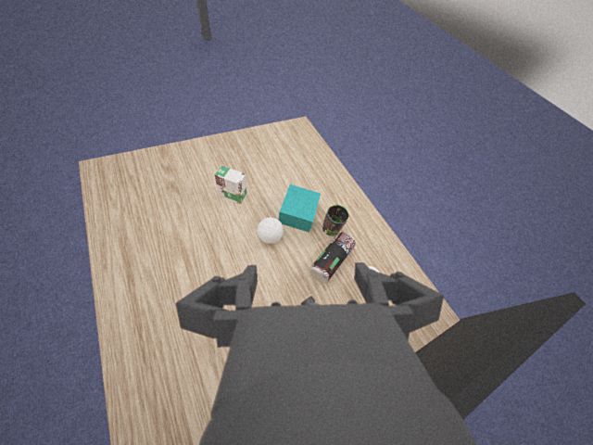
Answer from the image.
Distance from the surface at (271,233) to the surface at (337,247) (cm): 16.4
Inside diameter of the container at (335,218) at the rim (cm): 5.3
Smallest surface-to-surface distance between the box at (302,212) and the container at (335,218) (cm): 2.6
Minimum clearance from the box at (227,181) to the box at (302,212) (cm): 11.0
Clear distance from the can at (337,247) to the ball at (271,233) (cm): 10.1
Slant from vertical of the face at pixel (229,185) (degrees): 1
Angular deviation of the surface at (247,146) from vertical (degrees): 90
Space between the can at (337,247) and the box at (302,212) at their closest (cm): 6.3
